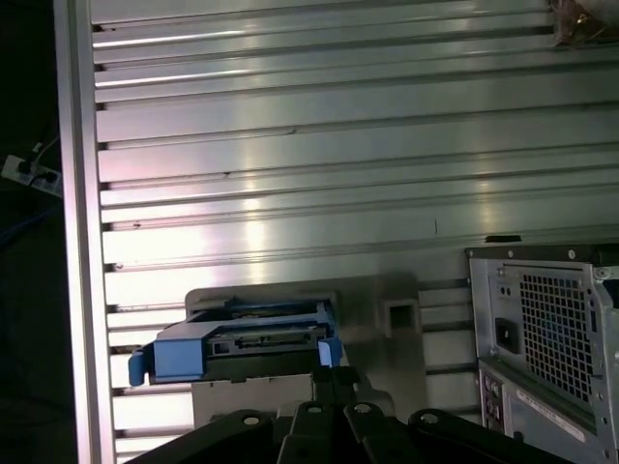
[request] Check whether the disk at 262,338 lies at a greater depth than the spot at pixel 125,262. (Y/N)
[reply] N
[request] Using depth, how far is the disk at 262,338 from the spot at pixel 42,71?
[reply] About 57.6 in
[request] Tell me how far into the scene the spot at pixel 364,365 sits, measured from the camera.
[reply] About 14.0 in
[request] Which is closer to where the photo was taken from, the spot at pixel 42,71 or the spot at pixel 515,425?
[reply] The spot at pixel 515,425
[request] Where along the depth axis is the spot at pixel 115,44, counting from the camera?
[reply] About 15.0 in
